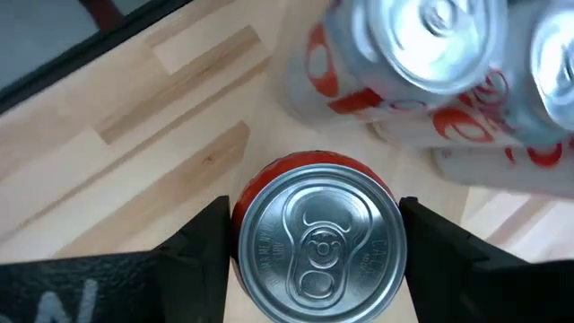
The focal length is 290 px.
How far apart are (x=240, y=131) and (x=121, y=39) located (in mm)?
160

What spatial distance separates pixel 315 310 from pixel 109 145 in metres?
0.310

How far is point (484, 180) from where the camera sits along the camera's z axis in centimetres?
21.0

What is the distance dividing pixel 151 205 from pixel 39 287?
0.317 metres

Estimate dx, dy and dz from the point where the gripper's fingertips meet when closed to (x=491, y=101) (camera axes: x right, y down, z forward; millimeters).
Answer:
(77, -45, 15)

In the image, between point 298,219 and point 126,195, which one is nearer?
point 298,219

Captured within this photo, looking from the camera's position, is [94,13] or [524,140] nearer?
[524,140]

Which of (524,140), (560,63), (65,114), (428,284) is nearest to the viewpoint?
(428,284)

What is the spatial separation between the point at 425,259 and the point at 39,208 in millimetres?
377

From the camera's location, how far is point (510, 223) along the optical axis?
1.424 ft

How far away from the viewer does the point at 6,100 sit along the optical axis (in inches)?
11.49

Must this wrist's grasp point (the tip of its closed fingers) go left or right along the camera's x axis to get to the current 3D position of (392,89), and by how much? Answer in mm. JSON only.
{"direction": "right", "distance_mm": 26}

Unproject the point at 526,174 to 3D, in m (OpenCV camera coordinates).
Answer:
(0.142, 0.007, 0.173)

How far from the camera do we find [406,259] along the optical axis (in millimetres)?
91

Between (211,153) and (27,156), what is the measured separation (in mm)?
186

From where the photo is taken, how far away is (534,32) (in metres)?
0.104

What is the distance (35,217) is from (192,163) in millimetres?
169

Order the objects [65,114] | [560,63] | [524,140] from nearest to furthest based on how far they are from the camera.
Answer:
[560,63] → [524,140] → [65,114]

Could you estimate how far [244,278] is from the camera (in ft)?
0.288

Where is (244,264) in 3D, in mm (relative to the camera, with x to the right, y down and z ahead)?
(-14, 31, 87)

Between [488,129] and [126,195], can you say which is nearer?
[488,129]

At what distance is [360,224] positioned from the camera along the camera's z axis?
0.296 feet

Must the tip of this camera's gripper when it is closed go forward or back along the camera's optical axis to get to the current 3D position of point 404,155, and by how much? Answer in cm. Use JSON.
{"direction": "forward", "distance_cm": 11.7}

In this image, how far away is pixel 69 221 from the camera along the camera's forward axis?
0.309 metres

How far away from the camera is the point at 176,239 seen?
70 millimetres

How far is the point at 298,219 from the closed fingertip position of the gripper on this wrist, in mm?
22

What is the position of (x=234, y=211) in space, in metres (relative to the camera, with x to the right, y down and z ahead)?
(-0.018, 0.015, 0.093)
